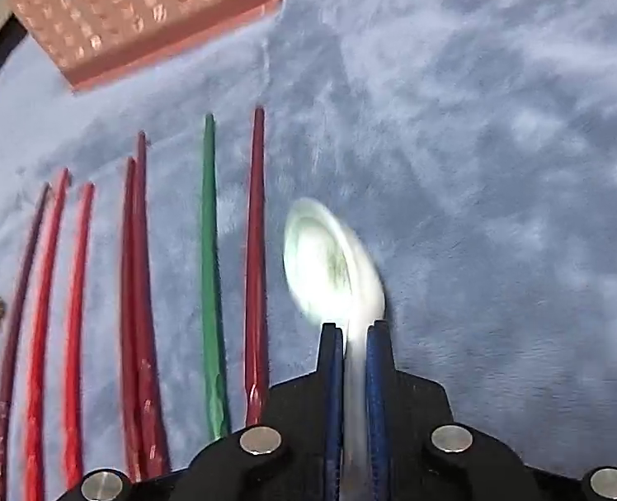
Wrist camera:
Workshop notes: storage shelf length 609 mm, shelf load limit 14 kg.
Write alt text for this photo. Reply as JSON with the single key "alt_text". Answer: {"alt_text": "A black gripper holding a white spoon over a soft blue cloth, beside a row of red, dark red and green sticks."}
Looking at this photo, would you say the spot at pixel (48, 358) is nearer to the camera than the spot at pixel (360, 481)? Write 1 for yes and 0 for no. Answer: 0
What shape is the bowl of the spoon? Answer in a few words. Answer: A rounded oval
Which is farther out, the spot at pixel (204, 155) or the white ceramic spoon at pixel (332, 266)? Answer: the spot at pixel (204, 155)
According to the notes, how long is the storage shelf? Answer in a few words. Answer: 609 mm
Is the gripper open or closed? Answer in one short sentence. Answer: The gripper is closed around the handle of a white spoon.
